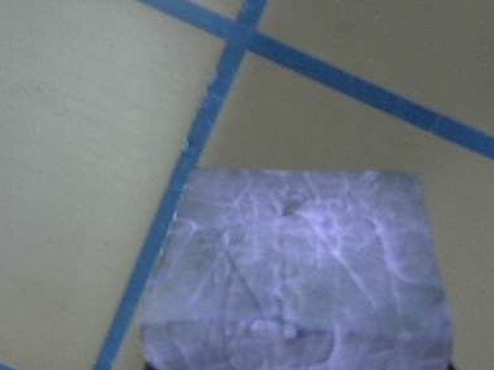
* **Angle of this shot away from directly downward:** 25°
